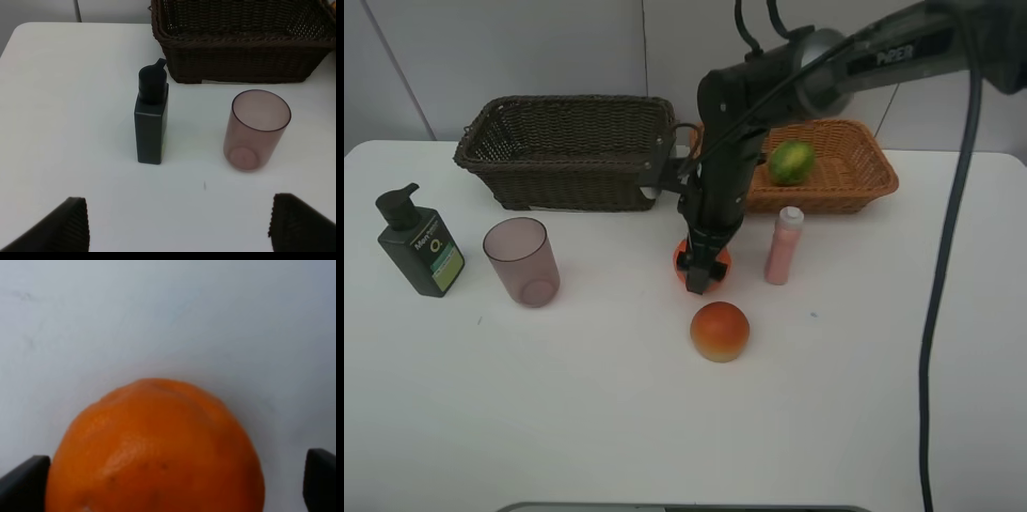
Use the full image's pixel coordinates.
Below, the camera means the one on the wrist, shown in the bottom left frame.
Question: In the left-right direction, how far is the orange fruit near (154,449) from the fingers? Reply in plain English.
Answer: With respect to the gripper tips, the lateral displacement of the orange fruit near (154,449) is 0.3 inches to the left.

